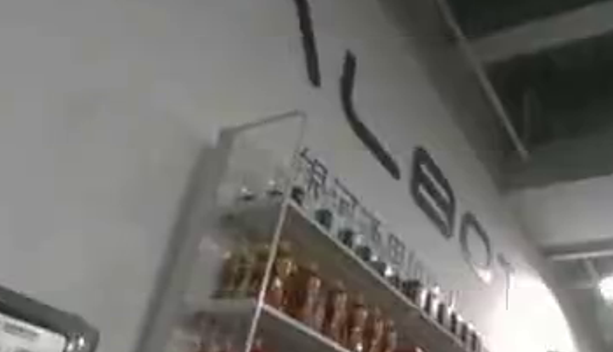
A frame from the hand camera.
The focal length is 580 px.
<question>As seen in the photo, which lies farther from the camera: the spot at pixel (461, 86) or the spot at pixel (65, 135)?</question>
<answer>The spot at pixel (461, 86)</answer>
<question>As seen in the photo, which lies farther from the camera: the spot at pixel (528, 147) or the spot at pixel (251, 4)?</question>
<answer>The spot at pixel (528, 147)</answer>
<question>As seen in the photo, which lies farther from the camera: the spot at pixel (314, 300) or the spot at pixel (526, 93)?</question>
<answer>The spot at pixel (526, 93)</answer>
